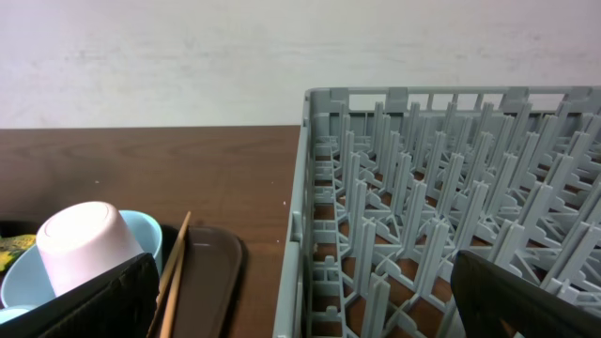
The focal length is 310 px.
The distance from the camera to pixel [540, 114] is 46.5 cm.
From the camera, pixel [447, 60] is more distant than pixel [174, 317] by 27.9 cm.
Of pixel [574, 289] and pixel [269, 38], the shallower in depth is pixel [574, 289].
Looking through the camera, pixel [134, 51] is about 55.8 cm away.
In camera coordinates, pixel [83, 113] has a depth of 62.6 cm.
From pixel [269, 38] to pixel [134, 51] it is 25.3 cm.
